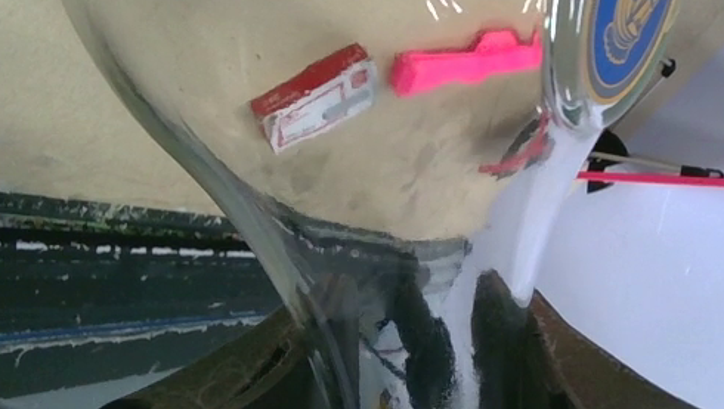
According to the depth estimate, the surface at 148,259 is fourteen inches from the camera.
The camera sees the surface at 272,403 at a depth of three inches.
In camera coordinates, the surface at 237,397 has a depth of three inches.
